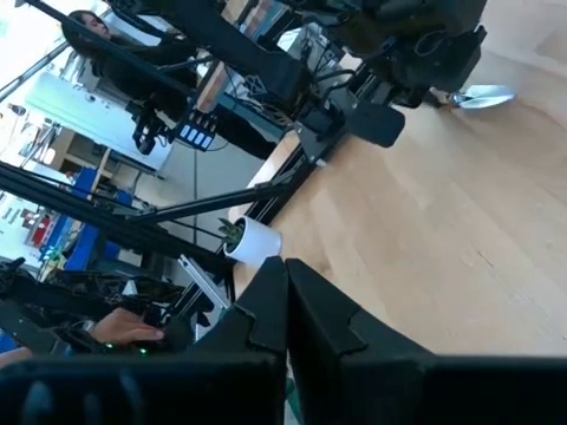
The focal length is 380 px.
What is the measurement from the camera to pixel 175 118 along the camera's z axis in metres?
2.010

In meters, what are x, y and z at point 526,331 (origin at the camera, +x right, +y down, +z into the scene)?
(0.185, 0.091, 0.309)

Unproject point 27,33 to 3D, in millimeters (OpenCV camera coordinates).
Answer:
(-3060, -2146, 4302)

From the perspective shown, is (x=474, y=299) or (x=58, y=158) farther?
(x=58, y=158)

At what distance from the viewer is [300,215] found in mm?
651

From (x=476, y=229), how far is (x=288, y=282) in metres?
0.342

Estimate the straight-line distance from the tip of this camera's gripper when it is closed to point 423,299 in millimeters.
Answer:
323

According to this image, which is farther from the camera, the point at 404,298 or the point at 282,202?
the point at 282,202

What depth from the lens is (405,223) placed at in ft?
1.486

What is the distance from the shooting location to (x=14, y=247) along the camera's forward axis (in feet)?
15.173

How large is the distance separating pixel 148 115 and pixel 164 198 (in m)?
3.292

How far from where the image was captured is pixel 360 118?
0.427 metres

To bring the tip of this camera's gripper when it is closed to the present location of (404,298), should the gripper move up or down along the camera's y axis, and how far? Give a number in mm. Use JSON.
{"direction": "down", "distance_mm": 72}

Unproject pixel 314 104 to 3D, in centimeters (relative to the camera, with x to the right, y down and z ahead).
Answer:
(5.0, -17.5, 62.6)

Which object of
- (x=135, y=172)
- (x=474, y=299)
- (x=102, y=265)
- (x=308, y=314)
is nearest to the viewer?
(x=308, y=314)

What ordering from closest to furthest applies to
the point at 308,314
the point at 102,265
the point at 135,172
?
the point at 308,314 → the point at 102,265 → the point at 135,172

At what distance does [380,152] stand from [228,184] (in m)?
3.085

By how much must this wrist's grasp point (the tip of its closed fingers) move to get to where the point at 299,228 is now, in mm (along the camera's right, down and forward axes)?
(24, 8, 526)

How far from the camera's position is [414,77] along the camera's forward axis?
1.302 feet

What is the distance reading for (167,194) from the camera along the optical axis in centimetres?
508.8

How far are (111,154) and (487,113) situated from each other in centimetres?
563.5

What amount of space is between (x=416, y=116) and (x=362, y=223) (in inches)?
6.17

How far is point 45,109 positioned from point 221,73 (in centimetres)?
398.9

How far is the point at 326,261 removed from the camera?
1.781 feet

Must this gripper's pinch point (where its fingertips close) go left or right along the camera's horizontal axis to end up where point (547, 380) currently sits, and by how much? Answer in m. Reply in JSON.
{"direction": "right", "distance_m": 0.023}

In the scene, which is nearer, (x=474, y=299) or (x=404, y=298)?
(x=474, y=299)

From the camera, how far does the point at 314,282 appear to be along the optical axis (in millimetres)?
88
